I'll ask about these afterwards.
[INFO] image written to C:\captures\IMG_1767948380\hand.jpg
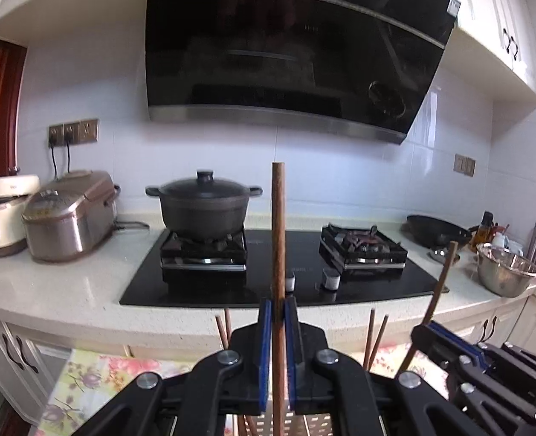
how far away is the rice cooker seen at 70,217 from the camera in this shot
54.2 cm
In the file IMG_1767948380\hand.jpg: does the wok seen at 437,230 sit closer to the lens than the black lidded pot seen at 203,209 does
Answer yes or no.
no
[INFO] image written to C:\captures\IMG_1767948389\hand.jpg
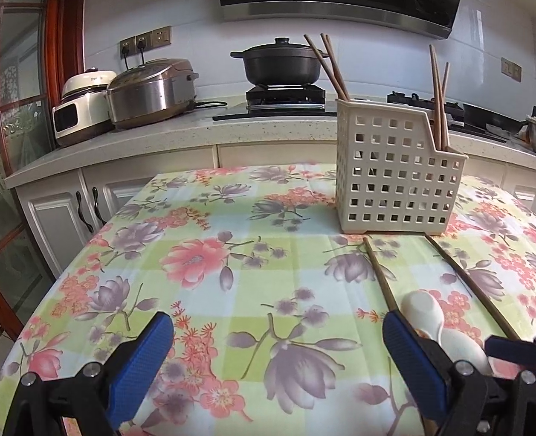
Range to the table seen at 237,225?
33.5 cm
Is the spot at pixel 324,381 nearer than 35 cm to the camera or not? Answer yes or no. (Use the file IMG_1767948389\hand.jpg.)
yes
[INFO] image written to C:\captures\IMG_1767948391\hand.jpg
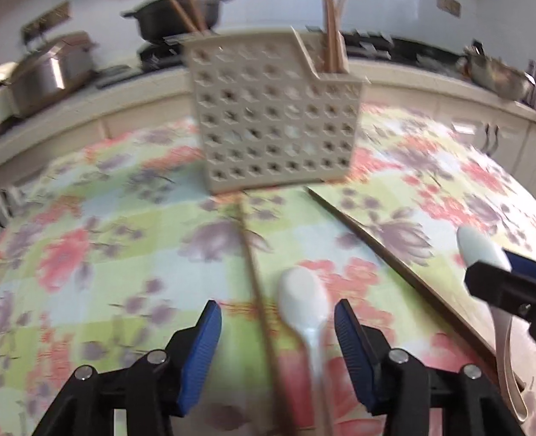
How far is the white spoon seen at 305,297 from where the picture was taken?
15.0 cm
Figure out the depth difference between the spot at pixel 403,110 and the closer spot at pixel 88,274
30.6 cm
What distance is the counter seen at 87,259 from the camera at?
19.7 cm
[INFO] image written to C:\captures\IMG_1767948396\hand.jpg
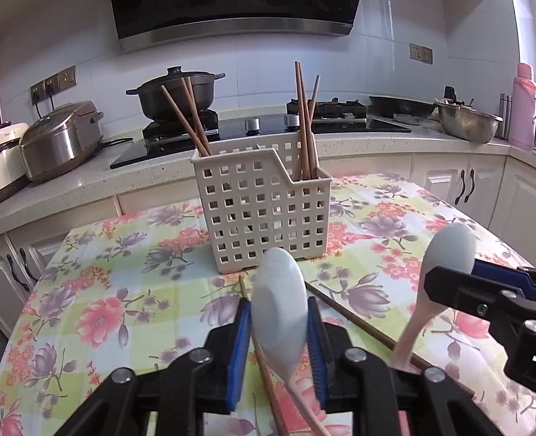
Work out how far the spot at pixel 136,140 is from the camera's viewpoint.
87.3 cm
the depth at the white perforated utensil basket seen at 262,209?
29.0 cm
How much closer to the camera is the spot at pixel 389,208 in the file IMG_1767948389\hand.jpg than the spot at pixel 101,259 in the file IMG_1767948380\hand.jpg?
34.2 cm
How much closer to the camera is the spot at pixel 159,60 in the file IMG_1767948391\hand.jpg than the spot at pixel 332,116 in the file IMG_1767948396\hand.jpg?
22.4 cm
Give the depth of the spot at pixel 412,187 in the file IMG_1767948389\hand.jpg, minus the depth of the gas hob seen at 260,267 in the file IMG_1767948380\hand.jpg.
-38.8 cm
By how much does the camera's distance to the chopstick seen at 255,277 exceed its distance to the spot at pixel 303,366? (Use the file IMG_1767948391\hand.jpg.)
4.9 cm
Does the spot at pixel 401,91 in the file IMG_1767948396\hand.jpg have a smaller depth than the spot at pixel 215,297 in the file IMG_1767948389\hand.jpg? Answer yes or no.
no
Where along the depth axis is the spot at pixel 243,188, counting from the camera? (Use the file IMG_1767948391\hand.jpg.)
25.2 cm
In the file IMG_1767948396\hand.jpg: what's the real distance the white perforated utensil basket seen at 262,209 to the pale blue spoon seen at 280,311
19.1 cm
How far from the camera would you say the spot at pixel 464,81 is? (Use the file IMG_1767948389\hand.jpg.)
85.6 cm
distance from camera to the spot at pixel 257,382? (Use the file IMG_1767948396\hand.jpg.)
19.1 cm
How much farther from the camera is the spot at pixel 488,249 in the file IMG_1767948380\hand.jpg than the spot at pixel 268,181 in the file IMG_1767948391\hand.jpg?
37.1 cm
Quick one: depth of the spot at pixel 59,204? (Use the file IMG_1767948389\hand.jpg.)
61.0 cm
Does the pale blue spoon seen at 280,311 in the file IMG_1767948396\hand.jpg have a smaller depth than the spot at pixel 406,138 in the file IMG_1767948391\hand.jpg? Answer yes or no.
yes
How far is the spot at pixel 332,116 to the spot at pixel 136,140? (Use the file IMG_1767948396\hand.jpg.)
69.3 cm
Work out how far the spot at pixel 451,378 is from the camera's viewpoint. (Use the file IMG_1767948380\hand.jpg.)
10.1 cm
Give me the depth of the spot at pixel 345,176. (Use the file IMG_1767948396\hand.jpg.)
60.8 cm
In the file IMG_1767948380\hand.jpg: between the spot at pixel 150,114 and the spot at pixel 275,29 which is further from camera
the spot at pixel 150,114
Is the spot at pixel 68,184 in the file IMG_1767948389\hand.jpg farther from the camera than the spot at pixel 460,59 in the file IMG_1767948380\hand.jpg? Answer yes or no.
no
